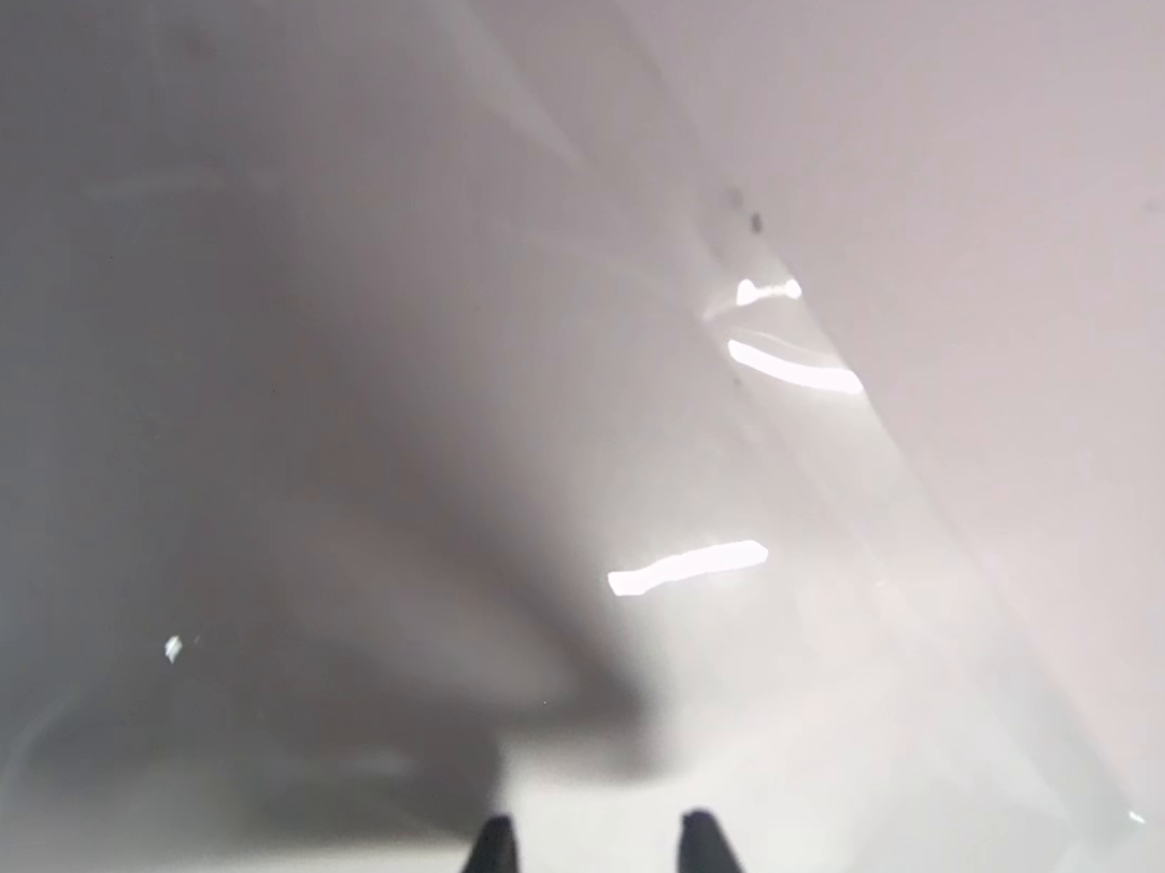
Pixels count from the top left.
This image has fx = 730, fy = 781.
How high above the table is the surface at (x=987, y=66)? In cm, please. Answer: 0cm.
